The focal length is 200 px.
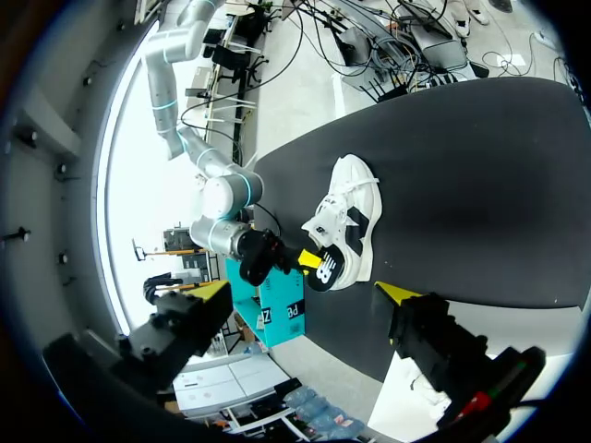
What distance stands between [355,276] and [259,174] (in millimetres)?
640

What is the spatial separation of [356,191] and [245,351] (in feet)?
11.299

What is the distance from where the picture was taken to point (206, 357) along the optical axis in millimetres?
2442

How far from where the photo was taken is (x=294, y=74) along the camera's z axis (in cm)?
188.9

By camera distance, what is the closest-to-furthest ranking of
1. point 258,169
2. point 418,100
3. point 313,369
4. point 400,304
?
point 400,304 < point 418,100 < point 258,169 < point 313,369

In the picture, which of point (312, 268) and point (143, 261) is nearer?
point (312, 268)

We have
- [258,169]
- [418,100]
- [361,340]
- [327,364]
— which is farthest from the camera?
[327,364]

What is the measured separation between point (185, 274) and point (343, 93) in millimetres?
3103

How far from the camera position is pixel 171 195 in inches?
102.15

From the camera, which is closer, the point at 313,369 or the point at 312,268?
the point at 312,268

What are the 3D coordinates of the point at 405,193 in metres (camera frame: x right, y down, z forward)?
(0.203, -0.045, 0.333)

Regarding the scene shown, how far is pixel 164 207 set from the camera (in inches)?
99.80

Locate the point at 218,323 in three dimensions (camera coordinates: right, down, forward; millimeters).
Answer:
(-42, 55, 83)

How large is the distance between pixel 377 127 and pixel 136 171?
333.9 centimetres

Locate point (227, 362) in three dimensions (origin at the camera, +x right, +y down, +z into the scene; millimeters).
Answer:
(-1253, 2518, 2494)

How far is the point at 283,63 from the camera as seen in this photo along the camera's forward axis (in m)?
2.060

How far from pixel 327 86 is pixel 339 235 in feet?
5.549

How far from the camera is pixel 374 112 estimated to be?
1.215 ft

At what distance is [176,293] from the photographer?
7.3 cm

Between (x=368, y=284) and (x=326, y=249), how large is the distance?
0.500 ft

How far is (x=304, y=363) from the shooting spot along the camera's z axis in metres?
1.990

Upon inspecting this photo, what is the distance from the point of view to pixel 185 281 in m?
2.473

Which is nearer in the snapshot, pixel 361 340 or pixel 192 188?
pixel 361 340
